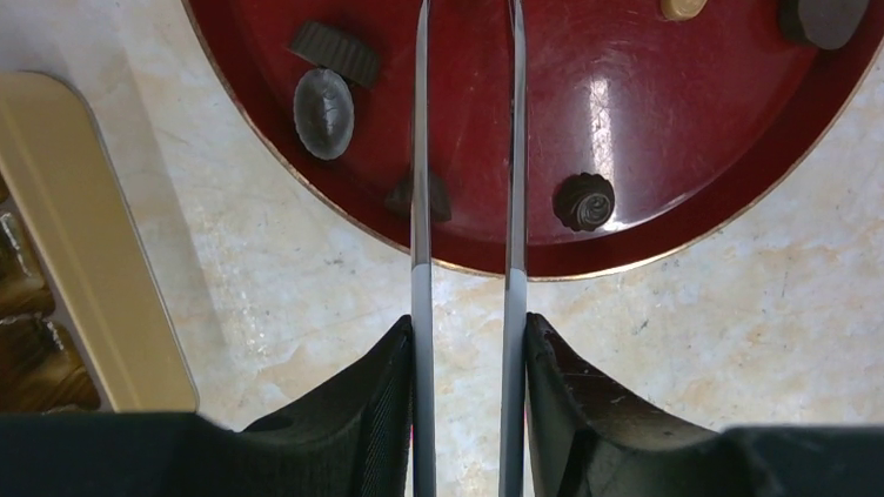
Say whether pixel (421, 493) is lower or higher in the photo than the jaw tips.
Lower
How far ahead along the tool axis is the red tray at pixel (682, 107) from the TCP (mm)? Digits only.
133
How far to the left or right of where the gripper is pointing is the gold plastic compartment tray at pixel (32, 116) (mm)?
left: 159
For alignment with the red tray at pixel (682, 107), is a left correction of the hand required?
No
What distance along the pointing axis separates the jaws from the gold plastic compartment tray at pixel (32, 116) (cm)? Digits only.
7
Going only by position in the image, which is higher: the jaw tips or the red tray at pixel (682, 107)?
The red tray at pixel (682, 107)
